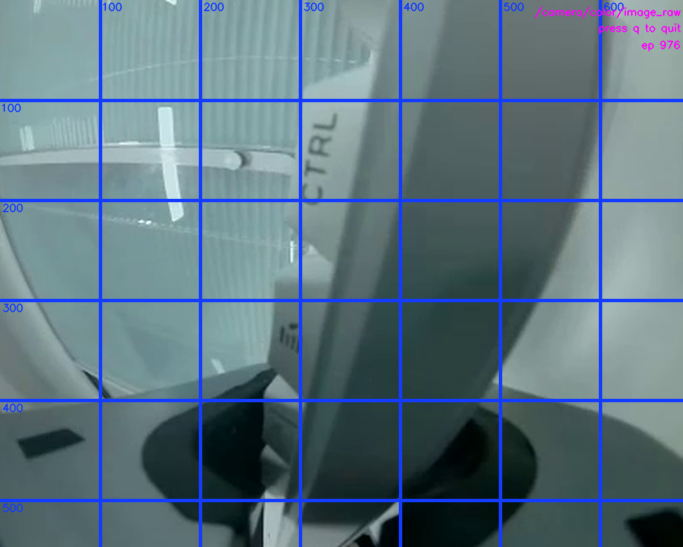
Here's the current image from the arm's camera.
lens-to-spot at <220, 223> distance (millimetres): 440
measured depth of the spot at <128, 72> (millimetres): 300
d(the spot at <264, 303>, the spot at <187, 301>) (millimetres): 199
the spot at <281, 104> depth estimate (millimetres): 327
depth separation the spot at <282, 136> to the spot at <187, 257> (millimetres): 139
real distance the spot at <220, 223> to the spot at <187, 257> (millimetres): 122
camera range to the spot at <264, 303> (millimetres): 523
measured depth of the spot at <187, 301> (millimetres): 552
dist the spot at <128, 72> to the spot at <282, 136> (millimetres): 345
